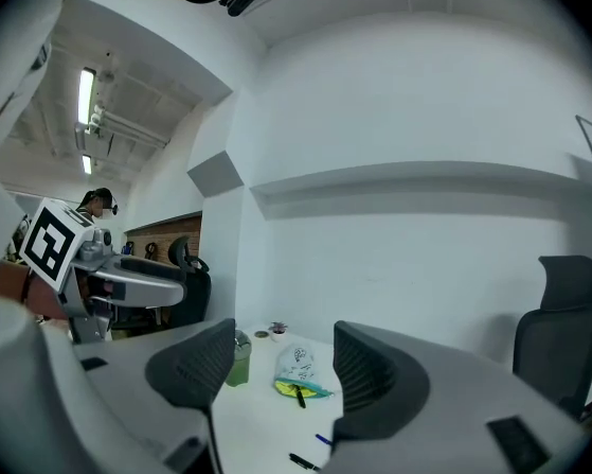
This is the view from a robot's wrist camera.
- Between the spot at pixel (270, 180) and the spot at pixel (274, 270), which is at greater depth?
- the spot at pixel (274, 270)
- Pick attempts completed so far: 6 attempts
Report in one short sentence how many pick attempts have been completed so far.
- 6 attempts have been completed so far.
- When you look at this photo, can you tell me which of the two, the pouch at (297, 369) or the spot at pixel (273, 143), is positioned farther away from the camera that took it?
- the spot at pixel (273, 143)
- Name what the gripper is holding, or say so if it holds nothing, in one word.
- Nothing
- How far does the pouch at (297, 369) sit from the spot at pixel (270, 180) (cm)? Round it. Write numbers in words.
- seventy-seven centimetres
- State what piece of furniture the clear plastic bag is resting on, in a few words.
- On the white table
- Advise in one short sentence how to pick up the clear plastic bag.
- Pinch it gently near the top so that it doesn't tear or spill.
